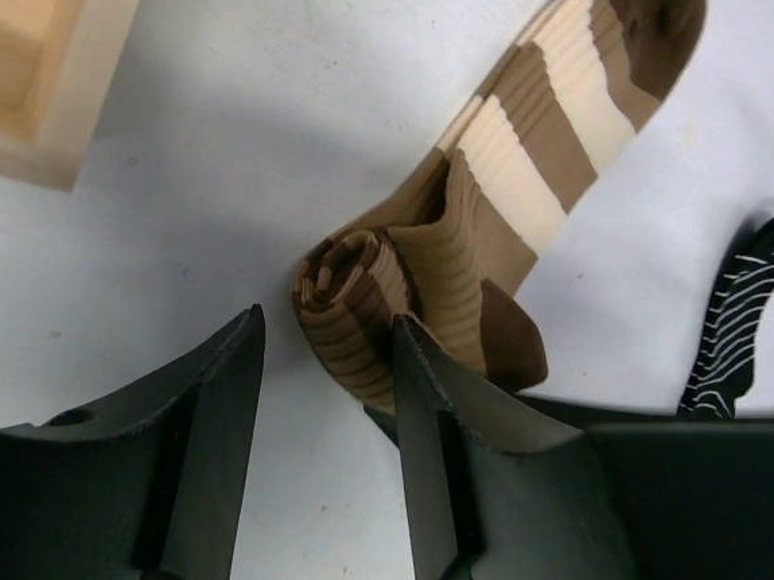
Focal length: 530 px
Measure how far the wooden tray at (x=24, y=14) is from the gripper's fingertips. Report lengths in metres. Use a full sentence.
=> Right now, the wooden tray at (x=24, y=14) is 0.101 m from the gripper tips.
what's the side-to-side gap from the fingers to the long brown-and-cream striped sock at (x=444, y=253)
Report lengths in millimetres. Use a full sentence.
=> Taken left-right from the claw, the long brown-and-cream striped sock at (x=444, y=253) is located 37 mm to the right.
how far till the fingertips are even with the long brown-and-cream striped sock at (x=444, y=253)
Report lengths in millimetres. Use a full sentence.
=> Along the tool axis, the long brown-and-cream striped sock at (x=444, y=253) sits beyond the tool tip by 29 mm.
